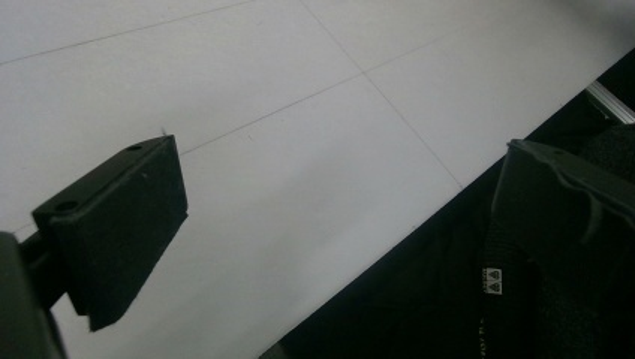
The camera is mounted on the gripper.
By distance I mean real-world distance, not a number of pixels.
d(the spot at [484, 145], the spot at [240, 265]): 8 inches
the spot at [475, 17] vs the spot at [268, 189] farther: The spot at [475, 17]
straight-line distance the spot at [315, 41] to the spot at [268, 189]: 5 inches
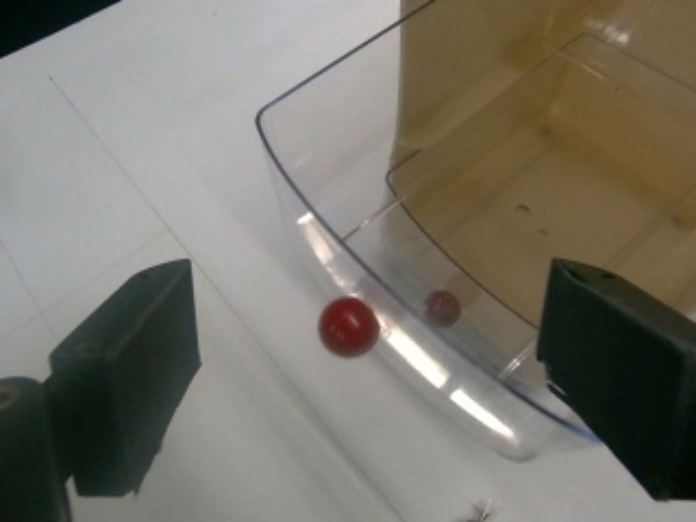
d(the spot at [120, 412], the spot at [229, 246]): 10 inches
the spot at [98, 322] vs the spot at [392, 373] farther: The spot at [392, 373]
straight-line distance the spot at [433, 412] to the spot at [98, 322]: 8 inches
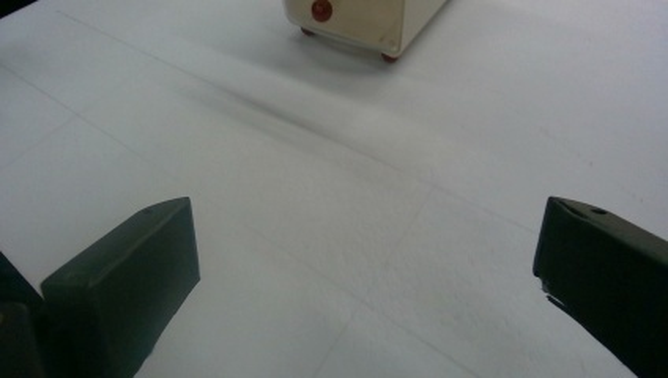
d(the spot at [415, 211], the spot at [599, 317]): 6 inches
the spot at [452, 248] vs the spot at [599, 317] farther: The spot at [452, 248]
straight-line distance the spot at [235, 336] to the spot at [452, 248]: 5 inches
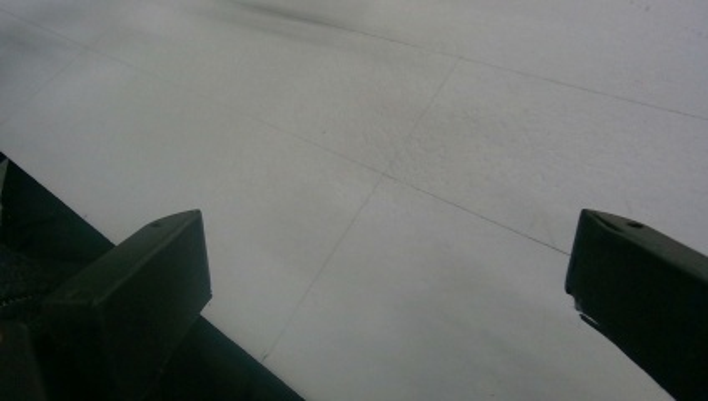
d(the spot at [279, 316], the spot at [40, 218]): 8 inches
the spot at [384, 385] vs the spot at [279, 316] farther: The spot at [279, 316]
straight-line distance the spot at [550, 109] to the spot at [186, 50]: 10 inches
